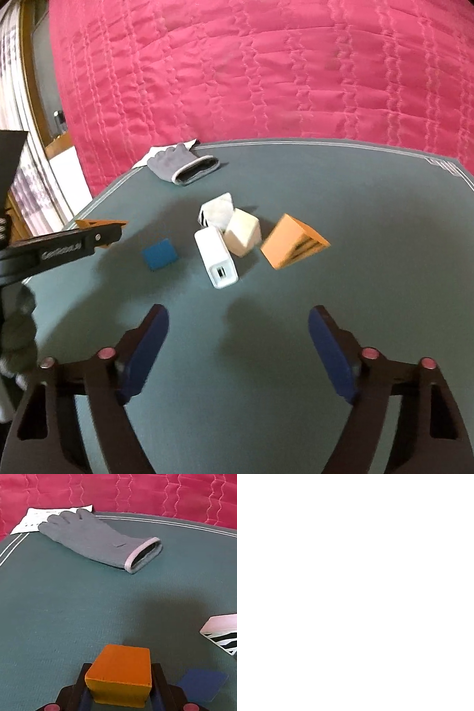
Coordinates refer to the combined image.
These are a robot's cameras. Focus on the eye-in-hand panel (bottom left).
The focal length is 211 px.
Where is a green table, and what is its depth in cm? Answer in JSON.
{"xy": [54, 630], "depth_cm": 19.0}
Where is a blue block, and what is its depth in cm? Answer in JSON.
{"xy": [202, 683], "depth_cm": 14.6}
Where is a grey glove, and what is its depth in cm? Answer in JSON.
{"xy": [102, 542], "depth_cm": 27.6}
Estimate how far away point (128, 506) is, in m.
0.402
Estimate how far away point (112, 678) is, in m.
0.093
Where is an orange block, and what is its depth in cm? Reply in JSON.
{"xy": [120, 671], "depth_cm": 10.0}
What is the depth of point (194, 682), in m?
0.151
